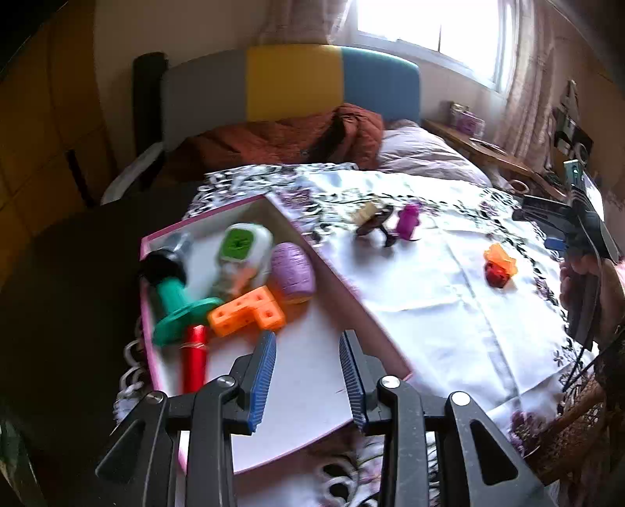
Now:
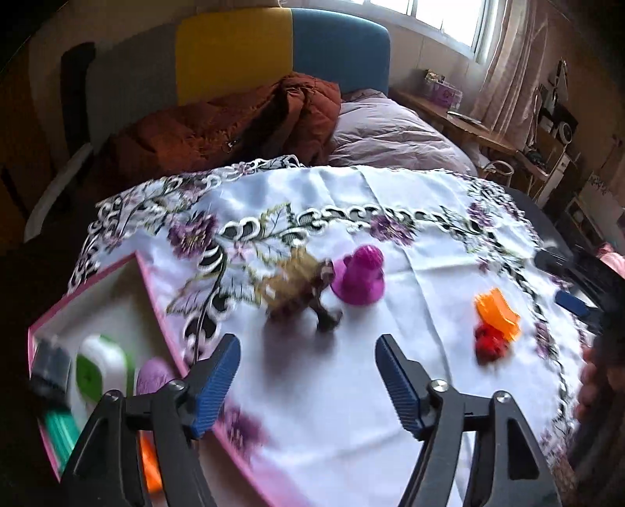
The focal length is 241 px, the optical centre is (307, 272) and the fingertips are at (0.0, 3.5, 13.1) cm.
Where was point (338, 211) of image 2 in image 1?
[389, 195]
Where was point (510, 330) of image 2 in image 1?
[509, 267]
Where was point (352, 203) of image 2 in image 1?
[398, 192]
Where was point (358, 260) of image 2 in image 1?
[406, 211]
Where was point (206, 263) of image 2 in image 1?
[309, 210]
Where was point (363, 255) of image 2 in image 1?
[409, 208]
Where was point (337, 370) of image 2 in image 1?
[397, 266]
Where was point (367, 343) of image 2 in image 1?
[414, 258]
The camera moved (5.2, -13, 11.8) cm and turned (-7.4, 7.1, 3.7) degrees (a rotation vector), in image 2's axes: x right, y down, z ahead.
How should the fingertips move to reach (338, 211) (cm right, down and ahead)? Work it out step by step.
In image 1: (389, 195)
Lens distortion: too large to triangulate
Depth by eye ≈ 28.7 cm
Right of the camera ≈ 3.8 cm
Down from the camera ≈ -7.5 cm
From the fingertips = (right, down, depth) - fingertips = (3.8, -7.5, 28.7) - (0.0, 3.5, 13.1) = (3.8, -11.0, 15.6) cm
Would closing now pinch that exact spot? no
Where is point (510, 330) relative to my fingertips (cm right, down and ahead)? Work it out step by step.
In image 1: (509, 267)
Lens distortion: too large to triangulate
Depth by eye ≈ 18.9 cm
Right of the camera ≈ 22.4 cm
Down from the camera ≈ 6.5 cm
From the fingertips = (right, down, depth) - fingertips = (22.4, 6.5, 18.9) - (0.0, 3.5, 13.1) = (22.4, 3.0, 5.8) cm
Would closing now pinch that exact spot? no
